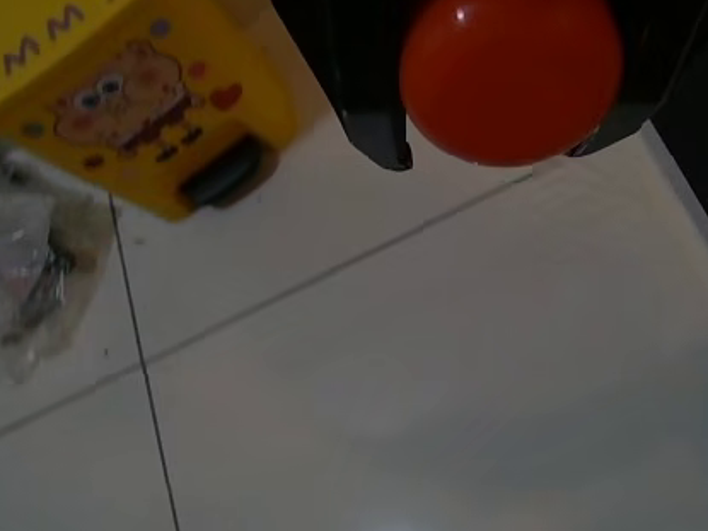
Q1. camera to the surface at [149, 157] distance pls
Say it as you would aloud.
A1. five hundred seventy-eight millimetres

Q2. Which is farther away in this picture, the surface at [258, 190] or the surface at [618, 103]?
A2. the surface at [258, 190]

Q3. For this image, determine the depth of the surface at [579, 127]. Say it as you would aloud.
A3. seventy millimetres

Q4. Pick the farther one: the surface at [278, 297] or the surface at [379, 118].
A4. the surface at [278, 297]

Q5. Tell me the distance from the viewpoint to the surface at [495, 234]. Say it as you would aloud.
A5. six hundred fourteen millimetres

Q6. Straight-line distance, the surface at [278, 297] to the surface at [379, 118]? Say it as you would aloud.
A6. five hundred eighty-seven millimetres

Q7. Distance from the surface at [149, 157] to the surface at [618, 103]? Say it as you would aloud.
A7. five hundred forty-three millimetres

